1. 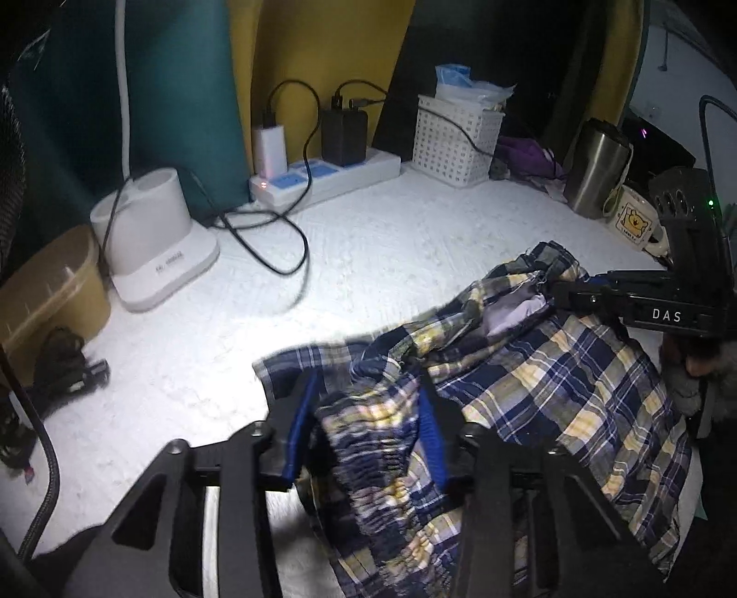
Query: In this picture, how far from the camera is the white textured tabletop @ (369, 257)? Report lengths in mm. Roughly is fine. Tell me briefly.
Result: About 229 mm.
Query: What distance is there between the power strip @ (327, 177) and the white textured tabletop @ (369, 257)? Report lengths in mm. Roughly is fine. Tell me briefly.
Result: Around 119 mm.
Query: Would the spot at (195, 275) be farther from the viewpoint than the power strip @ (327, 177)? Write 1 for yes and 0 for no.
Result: 0
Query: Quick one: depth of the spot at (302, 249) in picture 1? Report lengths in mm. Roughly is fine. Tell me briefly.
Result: 230 mm from the camera.
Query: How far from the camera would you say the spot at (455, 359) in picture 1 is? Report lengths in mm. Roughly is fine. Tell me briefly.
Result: 140 mm or so.
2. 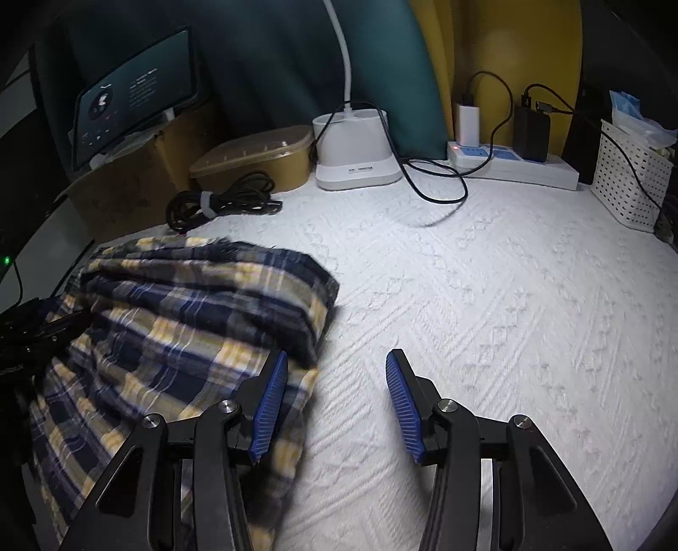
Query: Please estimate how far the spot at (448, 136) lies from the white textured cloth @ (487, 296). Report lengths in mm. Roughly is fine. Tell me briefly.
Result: Estimated: 246 mm.
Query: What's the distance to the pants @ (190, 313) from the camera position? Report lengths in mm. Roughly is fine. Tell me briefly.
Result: 122 mm.
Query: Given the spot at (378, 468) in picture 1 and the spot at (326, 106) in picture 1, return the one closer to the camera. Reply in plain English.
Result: The spot at (378, 468) in picture 1, by the look of it.
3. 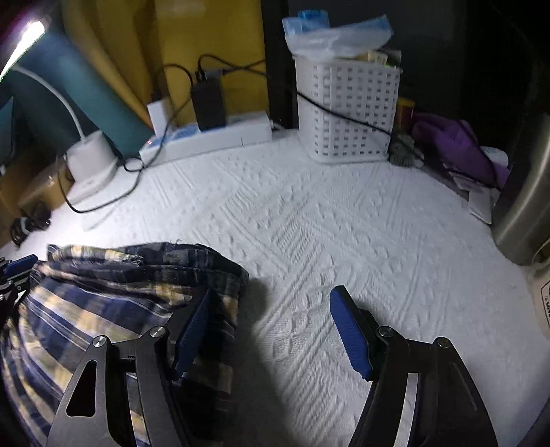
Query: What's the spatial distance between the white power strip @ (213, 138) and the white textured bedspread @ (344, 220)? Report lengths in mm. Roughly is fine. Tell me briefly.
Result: Around 190 mm, point to point.
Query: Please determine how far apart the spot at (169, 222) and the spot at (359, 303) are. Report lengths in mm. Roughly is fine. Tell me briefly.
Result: Just about 182 mm.
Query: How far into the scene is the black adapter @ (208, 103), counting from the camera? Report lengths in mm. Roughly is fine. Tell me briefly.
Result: Depth: 213 mm.
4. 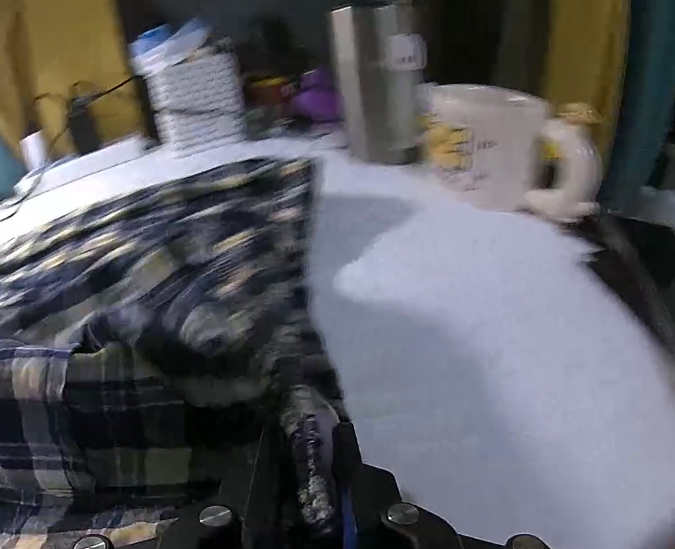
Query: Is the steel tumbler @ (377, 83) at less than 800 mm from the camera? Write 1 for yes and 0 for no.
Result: 1
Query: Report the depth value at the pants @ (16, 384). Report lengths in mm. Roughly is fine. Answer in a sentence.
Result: It's roughly 102 mm from the lens.
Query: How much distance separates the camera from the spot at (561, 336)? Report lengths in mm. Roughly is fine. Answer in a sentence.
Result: It's about 170 mm away.
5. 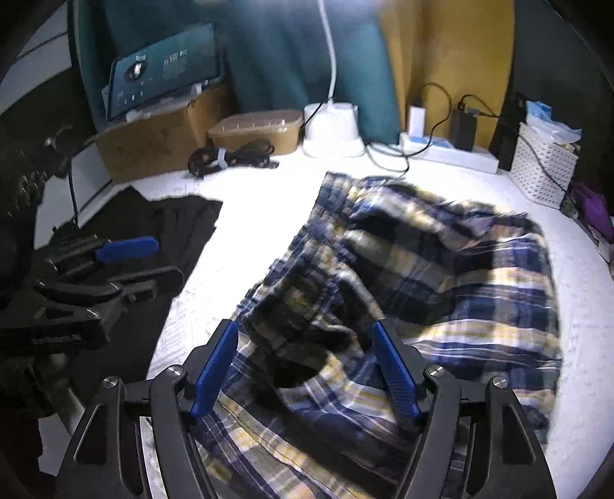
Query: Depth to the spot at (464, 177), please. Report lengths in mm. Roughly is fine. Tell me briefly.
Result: Around 293 mm.
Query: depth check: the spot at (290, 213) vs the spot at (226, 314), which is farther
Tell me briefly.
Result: The spot at (290, 213).
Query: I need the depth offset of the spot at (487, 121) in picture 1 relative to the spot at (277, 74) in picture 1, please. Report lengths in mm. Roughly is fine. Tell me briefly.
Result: 75 mm more distance.
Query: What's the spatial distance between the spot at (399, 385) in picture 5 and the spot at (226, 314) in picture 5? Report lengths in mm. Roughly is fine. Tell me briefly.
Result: Approximately 149 mm.
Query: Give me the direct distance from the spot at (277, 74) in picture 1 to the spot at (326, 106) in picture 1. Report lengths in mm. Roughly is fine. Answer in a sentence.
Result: My estimate is 71 mm.
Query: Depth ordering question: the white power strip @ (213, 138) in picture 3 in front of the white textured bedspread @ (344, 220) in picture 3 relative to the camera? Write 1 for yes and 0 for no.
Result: 0
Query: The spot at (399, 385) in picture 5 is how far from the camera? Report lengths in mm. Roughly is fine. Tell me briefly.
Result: 75 mm, roughly.
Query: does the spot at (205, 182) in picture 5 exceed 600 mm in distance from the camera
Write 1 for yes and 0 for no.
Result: 0
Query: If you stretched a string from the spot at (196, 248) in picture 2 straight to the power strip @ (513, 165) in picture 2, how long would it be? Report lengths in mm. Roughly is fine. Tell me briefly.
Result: Just about 337 mm.
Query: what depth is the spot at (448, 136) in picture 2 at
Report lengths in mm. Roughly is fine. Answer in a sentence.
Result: The depth is 278 mm.
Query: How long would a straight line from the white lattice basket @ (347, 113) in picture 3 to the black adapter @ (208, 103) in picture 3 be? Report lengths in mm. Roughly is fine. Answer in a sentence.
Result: The distance is about 165 mm.
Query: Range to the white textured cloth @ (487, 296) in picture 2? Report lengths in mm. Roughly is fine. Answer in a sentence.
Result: It's about 153 mm away.
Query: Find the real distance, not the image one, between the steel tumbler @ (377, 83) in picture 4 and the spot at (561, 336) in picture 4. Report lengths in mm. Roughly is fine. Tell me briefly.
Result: Roughly 249 mm in a straight line.
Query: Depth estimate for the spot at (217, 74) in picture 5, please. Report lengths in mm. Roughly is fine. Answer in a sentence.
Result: That's 286 mm.
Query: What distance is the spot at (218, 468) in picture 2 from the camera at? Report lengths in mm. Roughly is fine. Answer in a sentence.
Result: That's 49 mm.
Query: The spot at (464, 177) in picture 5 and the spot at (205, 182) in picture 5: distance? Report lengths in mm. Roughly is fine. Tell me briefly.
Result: Roughly 410 mm.
